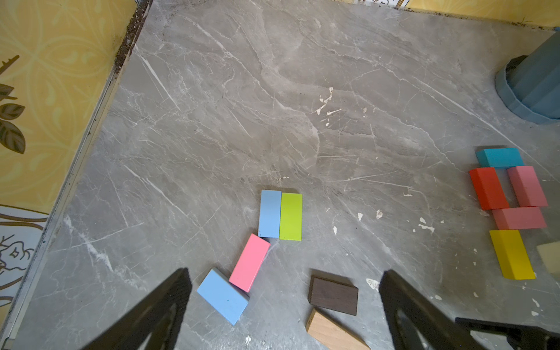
camera to the green block at (x=292, y=199) distance pls
Answer in centimeters. Round it. Say it as you would aloud.
Twenty-eight centimetres.

How far is the pale blue block at (x=224, y=297) from me, looking through this camera? Answer in centimeters. Round it. Say it as you would aloud.
Twenty-four centimetres.

In the real world, how wide is the green block at (x=292, y=199)? Answer in centimeters. Round it. Say it as you would aloud.
Three centimetres.

Tell me the width of the pink side block at (x=253, y=254) in the real world. Answer in centimeters. Round it. Say it as you would aloud.
Three centimetres.

Give me the longest visible dimension of the pale blue block at (x=224, y=297). Answer in centimeters. Round it. Say it as you would aloud.
Six centimetres.

